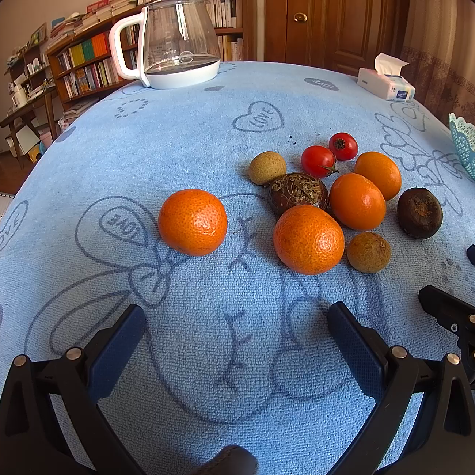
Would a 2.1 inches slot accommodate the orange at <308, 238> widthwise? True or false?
True
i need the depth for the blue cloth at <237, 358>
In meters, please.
0.096 meters
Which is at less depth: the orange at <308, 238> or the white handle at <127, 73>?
The orange
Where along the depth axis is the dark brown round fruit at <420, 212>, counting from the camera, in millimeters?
128 millimeters
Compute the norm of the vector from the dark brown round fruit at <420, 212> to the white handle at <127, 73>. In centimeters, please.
47.6 centimeters
